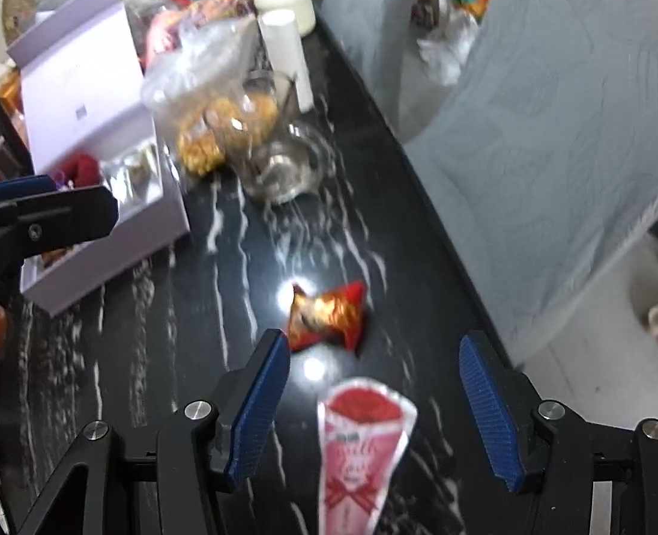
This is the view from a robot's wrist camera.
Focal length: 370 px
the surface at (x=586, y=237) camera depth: 14 in
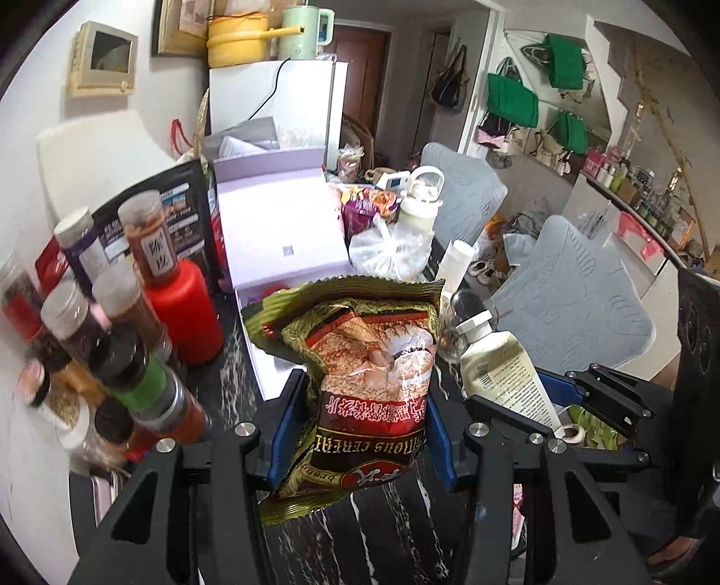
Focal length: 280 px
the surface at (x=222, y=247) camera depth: 18 in
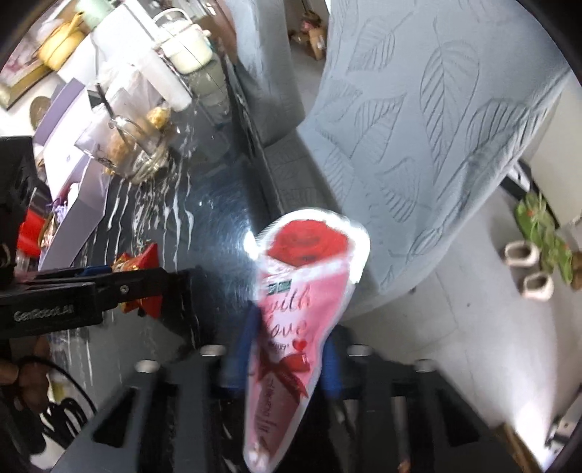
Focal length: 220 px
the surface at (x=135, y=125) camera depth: 7 in
